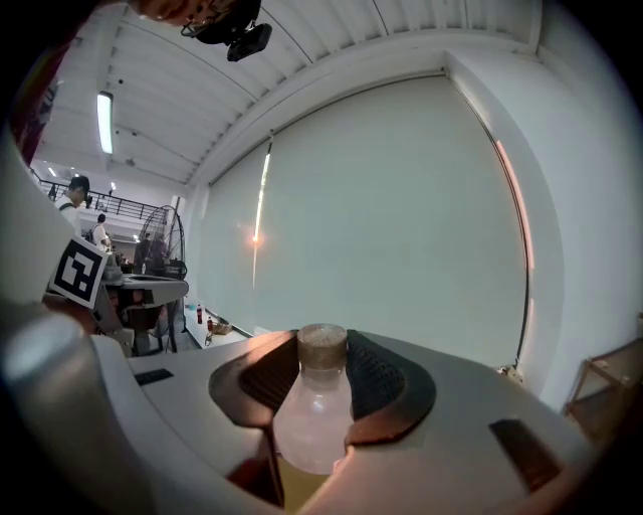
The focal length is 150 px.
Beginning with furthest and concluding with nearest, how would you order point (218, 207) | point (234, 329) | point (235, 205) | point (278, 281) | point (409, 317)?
point (218, 207) > point (235, 205) > point (234, 329) > point (278, 281) > point (409, 317)

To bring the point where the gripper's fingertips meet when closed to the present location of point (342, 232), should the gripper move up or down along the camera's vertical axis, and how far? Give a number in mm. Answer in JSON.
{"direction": "up", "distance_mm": 181}

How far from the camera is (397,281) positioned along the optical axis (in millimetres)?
682

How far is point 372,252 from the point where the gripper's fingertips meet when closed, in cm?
71.1

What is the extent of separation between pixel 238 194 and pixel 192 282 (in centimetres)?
181.3

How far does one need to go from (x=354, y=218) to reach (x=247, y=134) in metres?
1.853

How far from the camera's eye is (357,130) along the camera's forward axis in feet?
2.935

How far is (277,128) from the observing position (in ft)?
4.604

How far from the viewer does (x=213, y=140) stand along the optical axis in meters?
1.757

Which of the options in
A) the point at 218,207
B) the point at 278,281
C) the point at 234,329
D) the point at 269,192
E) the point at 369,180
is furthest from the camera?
the point at 218,207

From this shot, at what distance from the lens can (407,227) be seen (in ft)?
2.255

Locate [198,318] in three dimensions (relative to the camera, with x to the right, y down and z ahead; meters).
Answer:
(-1.526, 0.780, 1.484)

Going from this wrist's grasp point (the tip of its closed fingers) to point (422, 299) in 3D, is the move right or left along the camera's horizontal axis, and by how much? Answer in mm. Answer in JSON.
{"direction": "right", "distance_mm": 469}

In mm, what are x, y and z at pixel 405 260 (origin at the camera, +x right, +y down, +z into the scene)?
(400, 24, 676)

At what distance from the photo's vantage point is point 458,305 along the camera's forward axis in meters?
0.525

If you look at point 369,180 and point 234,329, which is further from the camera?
point 234,329

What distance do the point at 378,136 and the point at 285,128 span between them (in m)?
1.117

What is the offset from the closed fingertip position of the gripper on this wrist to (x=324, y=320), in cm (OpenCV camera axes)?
(1.7, 33.2, 74.7)

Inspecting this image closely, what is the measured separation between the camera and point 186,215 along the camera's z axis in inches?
95.55

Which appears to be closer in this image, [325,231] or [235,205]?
[325,231]

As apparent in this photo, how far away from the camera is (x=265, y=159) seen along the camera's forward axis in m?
1.429

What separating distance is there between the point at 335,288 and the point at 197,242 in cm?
271.0

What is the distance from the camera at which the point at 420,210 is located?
660mm

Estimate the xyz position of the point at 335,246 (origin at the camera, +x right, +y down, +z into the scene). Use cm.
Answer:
(7.5, -4.7, 87.8)

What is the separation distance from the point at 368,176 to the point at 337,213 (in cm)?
29.3

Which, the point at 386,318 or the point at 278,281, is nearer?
the point at 386,318

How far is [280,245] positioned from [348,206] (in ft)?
1.870
